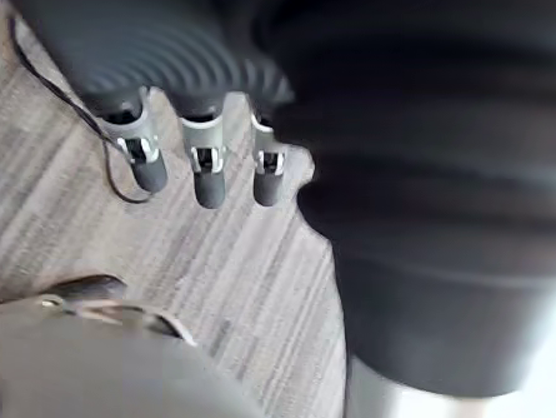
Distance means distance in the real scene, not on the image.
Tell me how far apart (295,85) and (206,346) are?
2.111 ft

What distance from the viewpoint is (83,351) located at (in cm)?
16.6

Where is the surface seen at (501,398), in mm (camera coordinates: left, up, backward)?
(-40, -34, -67)

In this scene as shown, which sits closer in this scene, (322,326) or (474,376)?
(474,376)

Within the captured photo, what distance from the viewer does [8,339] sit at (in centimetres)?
16.7

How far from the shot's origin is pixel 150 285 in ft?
1.983

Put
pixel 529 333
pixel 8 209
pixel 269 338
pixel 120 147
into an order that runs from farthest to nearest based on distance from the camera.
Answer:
pixel 269 338 → pixel 8 209 → pixel 120 147 → pixel 529 333

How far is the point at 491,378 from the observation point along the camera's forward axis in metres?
0.065

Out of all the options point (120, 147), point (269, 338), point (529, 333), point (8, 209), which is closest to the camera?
point (529, 333)

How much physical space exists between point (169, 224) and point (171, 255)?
0.174 ft

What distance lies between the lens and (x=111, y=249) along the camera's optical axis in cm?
59.7

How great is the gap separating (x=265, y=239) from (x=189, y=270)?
0.168 metres

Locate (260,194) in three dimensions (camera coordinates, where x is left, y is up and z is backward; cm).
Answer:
(0.9, 0.7, -19.2)

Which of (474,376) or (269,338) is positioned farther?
(269,338)

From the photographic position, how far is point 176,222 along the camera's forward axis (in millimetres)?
634

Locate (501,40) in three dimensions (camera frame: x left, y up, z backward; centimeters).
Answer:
(-2.7, 2.0, -5.1)

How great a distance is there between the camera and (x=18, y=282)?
1.731ft

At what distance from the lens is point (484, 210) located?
57mm

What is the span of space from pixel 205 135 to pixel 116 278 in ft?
1.688

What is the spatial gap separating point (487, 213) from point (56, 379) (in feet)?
0.541

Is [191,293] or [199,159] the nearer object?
[199,159]

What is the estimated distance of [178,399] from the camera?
0.143 m

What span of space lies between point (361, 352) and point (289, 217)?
2.279 ft
